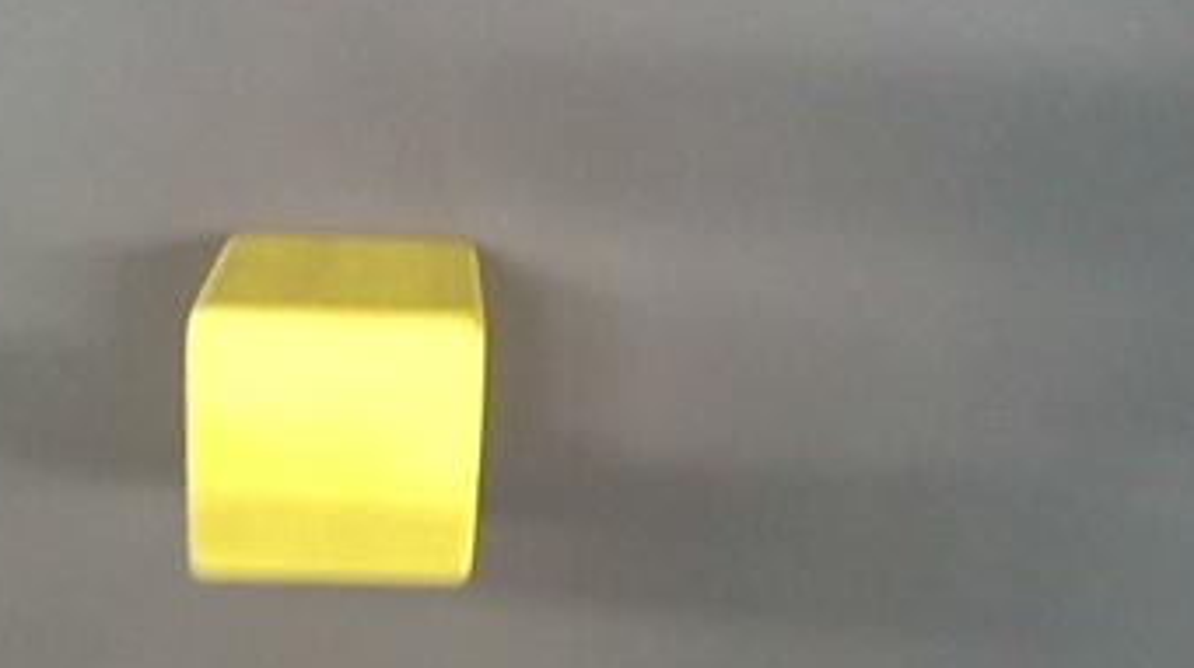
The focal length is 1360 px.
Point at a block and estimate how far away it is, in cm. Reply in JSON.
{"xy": [337, 410], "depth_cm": 22.9}
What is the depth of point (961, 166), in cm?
26.9
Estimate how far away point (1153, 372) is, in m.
0.28
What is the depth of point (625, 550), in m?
0.29
